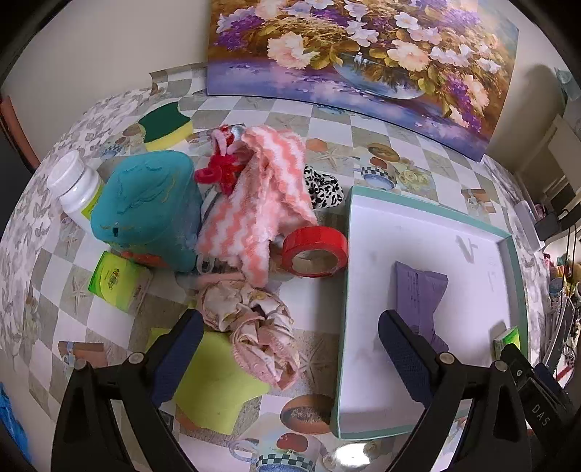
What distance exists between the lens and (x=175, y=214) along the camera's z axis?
13.2 centimetres

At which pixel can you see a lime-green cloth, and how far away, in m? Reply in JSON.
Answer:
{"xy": [218, 392], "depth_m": 0.135}

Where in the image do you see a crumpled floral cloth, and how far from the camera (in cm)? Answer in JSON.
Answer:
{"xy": [254, 326], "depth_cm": 14.3}

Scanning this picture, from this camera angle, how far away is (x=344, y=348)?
0.147 metres

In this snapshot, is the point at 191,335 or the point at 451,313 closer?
the point at 191,335

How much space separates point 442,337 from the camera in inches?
7.09

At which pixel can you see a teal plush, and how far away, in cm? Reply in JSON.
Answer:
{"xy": [149, 210], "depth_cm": 12.3}

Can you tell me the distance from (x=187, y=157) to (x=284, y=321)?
0.473 feet

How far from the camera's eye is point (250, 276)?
0.182 m

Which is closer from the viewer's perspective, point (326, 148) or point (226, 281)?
point (226, 281)

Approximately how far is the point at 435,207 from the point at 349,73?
0.873 ft

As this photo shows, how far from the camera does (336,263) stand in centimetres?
17.4

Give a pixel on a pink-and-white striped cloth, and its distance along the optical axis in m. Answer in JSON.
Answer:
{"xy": [261, 188], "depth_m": 0.157}

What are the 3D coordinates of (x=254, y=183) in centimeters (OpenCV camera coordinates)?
(-2.6, -4.8, 15.7)

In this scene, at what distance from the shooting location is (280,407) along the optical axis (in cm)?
15.1

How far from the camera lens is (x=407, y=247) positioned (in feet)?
0.724

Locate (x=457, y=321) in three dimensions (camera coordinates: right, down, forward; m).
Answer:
(0.188, 0.081, 0.187)

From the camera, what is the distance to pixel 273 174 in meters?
0.153

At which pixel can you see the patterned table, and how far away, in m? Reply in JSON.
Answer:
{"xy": [326, 138], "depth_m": 0.290}

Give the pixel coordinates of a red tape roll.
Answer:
(314,250)

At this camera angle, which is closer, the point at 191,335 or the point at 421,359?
the point at 421,359

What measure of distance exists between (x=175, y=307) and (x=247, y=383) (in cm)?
9.4

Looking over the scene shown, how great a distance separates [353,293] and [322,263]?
43mm
